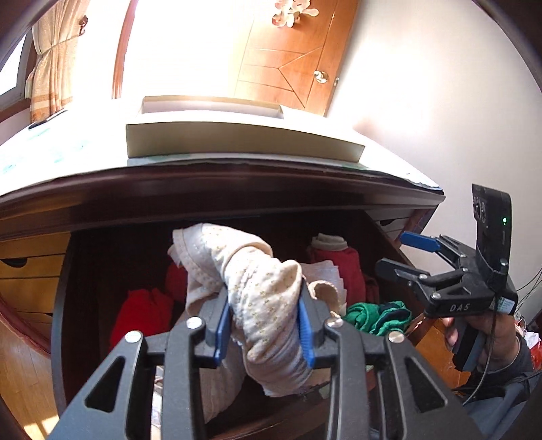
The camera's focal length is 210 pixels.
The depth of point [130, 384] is 3.9cm.
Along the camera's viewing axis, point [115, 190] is 12.4cm out.
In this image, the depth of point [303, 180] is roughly 19.4cm.
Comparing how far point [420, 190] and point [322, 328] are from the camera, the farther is point [420, 190].
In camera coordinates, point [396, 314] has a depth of 15.8cm.
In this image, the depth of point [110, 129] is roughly 18.6cm.
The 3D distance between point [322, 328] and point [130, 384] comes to 7.2cm.
